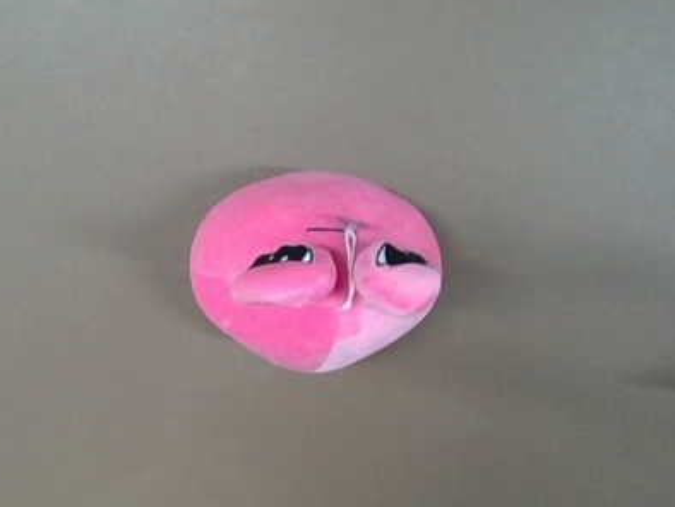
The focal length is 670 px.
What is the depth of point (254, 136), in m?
0.549
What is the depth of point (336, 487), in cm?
64.0
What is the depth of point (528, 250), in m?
0.557
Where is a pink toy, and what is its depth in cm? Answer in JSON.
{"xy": [312, 264], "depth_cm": 39.2}
